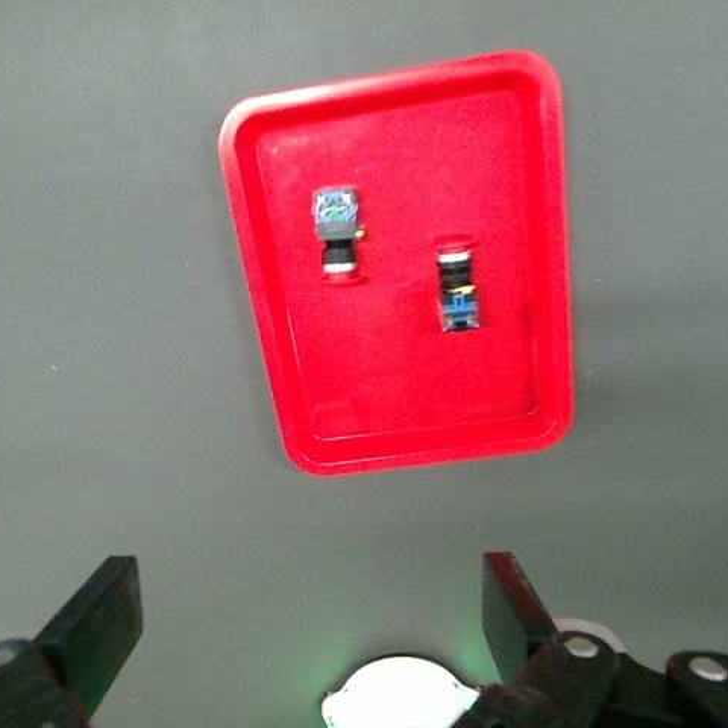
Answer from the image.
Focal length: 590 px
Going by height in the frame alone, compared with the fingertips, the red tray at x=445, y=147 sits higher.
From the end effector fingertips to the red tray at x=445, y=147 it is 0.408 meters.
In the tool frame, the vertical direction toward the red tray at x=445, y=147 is up.
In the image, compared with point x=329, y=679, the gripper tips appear higher.
